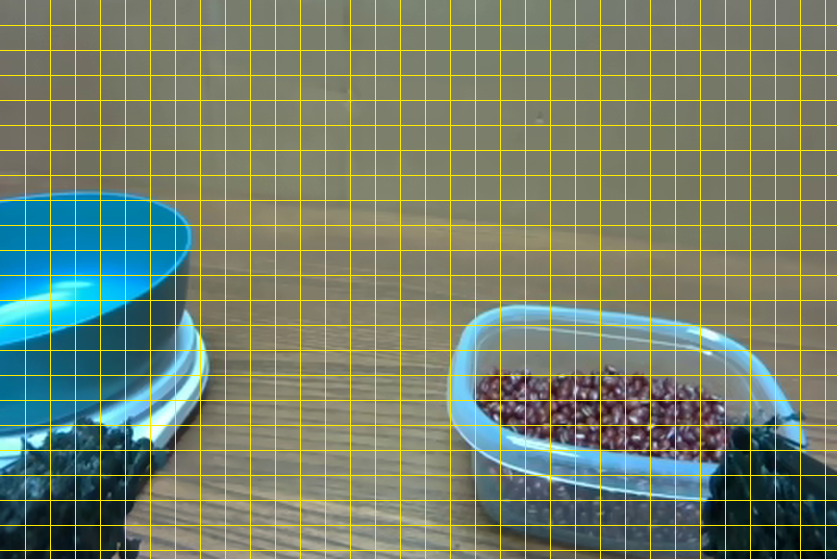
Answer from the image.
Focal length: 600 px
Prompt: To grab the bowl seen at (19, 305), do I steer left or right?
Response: Left.

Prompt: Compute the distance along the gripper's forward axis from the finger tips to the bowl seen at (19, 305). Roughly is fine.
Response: I'd say 24 centimetres.

